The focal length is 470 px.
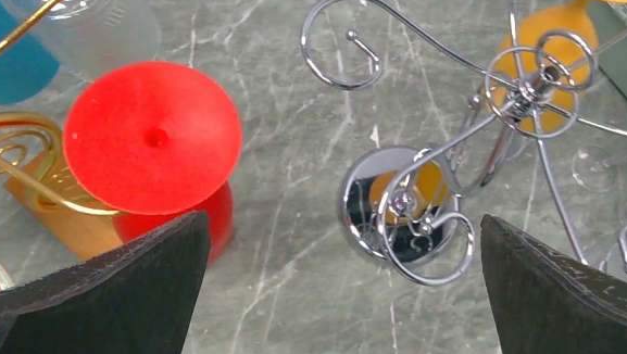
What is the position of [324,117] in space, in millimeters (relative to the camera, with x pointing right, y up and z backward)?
(15, 73, -582)

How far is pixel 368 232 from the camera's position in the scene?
52.9cm

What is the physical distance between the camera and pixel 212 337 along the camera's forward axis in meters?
0.510

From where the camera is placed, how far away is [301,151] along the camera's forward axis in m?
0.569

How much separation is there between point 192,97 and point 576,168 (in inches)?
21.12

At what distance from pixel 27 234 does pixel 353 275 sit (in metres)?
0.351

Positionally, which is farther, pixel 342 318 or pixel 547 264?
pixel 342 318

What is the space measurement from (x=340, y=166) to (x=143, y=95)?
0.359 metres

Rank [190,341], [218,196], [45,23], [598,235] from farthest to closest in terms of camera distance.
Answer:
[598,235], [190,341], [218,196], [45,23]

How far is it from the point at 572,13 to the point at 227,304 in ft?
1.399

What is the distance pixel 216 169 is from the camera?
0.721ft

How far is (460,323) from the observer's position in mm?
525

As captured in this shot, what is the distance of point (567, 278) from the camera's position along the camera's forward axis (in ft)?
0.289

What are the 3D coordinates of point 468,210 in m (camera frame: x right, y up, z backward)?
(0.191, -0.041, -0.560)

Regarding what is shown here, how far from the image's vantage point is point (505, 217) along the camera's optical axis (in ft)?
1.839

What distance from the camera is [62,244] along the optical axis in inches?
20.75

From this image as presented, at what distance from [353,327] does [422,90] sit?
0.306 meters

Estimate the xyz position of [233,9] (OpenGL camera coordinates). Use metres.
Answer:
(-0.102, 0.217, -0.615)

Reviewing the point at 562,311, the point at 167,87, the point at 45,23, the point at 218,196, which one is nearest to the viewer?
the point at 562,311

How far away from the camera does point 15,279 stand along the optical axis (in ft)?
1.693

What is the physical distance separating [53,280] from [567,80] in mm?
238

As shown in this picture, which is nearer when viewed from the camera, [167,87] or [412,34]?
[167,87]

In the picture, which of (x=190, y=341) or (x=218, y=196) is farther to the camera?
(x=190, y=341)
